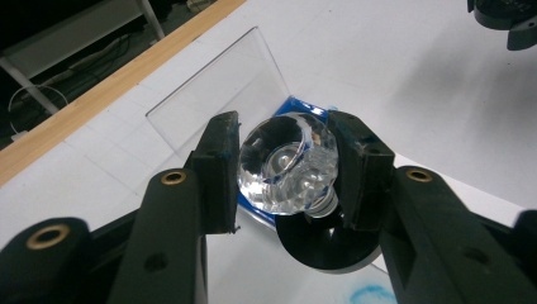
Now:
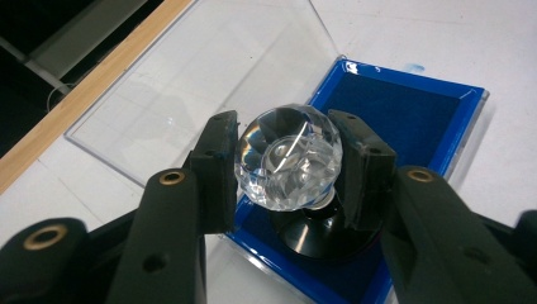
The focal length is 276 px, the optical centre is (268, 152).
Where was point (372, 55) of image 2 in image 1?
[311, 97]
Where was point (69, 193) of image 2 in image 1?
[93, 165]
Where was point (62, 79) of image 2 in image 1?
[32, 79]
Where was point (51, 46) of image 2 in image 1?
[27, 46]
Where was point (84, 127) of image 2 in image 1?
[103, 121]
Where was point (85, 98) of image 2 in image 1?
[98, 100]
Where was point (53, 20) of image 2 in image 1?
[35, 23]
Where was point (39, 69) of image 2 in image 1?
[11, 67]
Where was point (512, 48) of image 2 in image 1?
[382, 104]
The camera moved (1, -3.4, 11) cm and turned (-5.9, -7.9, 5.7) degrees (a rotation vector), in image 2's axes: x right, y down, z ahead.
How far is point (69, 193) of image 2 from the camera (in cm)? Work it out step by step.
In image 1: (93, 165)
Lens distortion: small
Without the rotation = (93, 165) rotated by (5.9, 7.9, -5.7) degrees = (143, 151)
Disparity in x = 143 − 69 = 74 px
Pixels from centre = 143 − 268 = -125 px
Depth = (focal length × move right − pixels from centre × move ahead) ÷ disparity = (276 × 1 − (-125) × 11) ÷ 74 = (276 − (-1375)) ÷ 74 = 1651 ÷ 74 = 22.3 cm
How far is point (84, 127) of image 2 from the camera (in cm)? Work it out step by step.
In image 1: (103, 121)
Lens distortion: small
Without the rotation = (103, 121) rotated by (5.9, 7.9, -5.7) degrees = (146, 109)
Disparity in x = 146 − 84 = 62 px
Pixels from centre = 146 − 268 = -122 px
Depth = (focal length × move right − pixels from centre × move ahead) ÷ disparity = (276 × 1 − (-122) × 11) ÷ 62 = (276 − (-1342)) ÷ 62 = 1618 ÷ 62 = 26.1 cm
